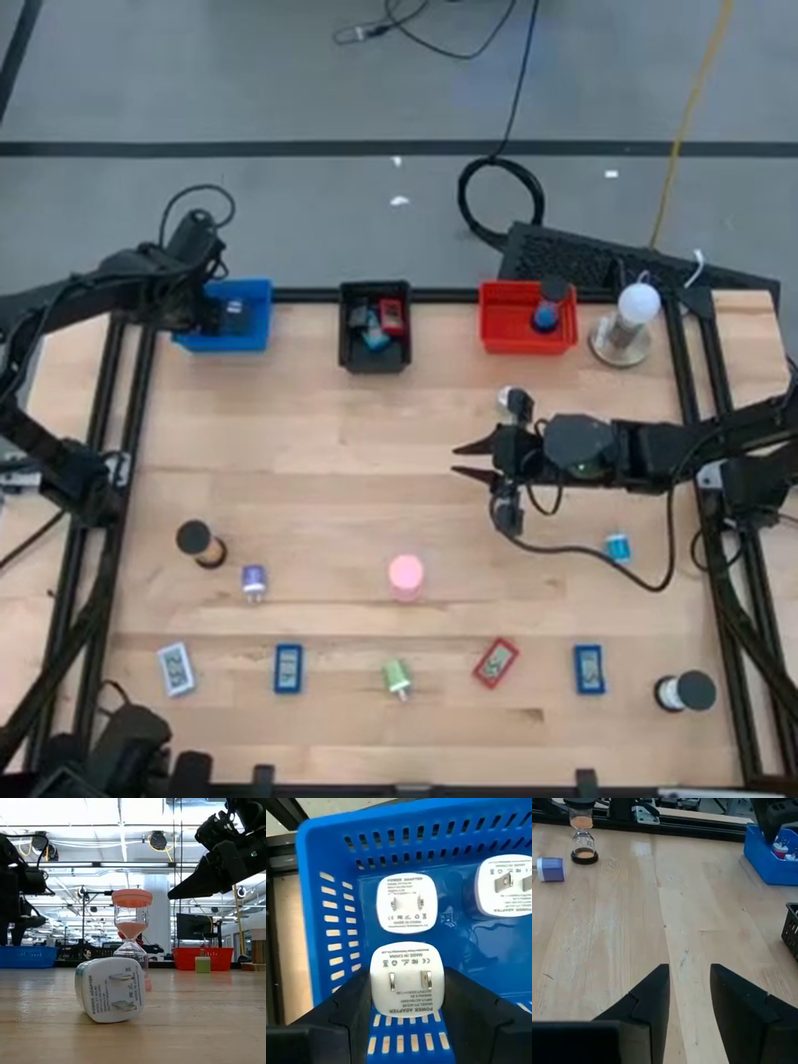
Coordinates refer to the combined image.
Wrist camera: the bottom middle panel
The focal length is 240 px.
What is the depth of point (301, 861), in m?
0.100
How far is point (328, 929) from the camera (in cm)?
11.4
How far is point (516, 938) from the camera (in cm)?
14.5
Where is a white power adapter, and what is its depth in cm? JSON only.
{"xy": [406, 982], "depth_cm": 9.5}
